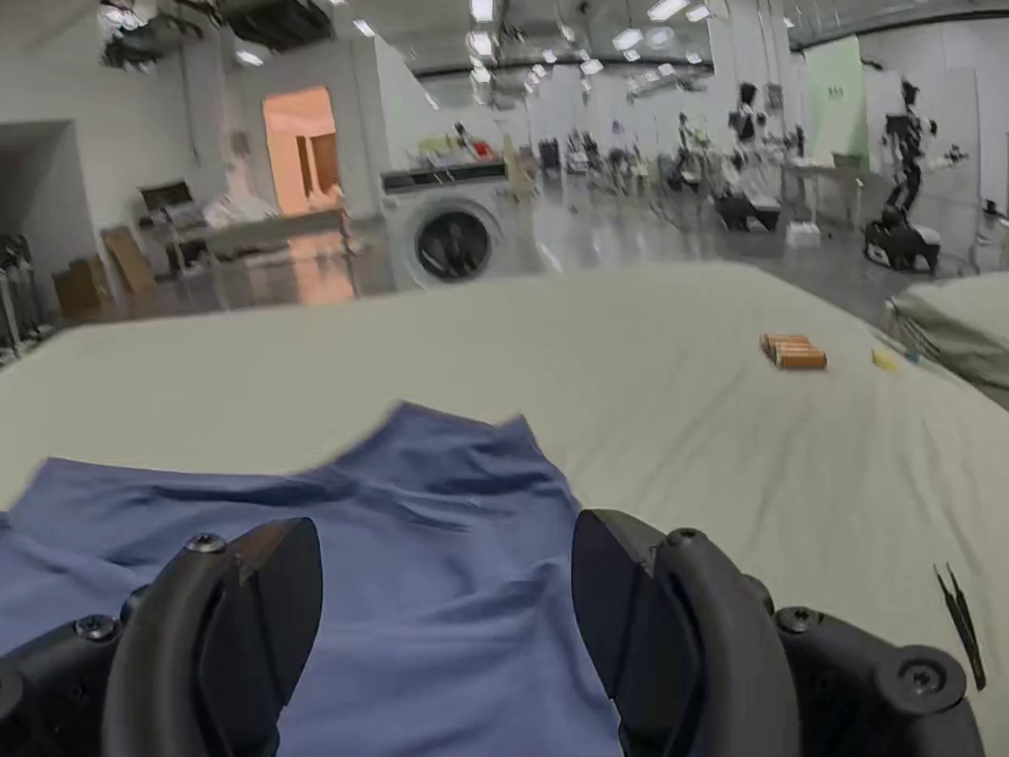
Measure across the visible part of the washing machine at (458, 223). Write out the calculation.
True size ≈ 61.8 cm
Edges: (387, 232), (517, 217)
Size in the image = √((517 - 387)² + (232 - 217)²) = 131 px
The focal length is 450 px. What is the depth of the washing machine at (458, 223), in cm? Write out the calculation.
Distance = focal length × true size / size in the image = 450 × 61.8 / 131 = 212.3 cm
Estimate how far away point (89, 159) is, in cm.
420.4
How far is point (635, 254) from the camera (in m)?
3.65
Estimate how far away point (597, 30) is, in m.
7.42
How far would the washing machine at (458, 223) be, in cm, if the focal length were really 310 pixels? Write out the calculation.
Distance = focal length × true size / size in the image = 310 × 61.8 / 131 = 146.2 cm
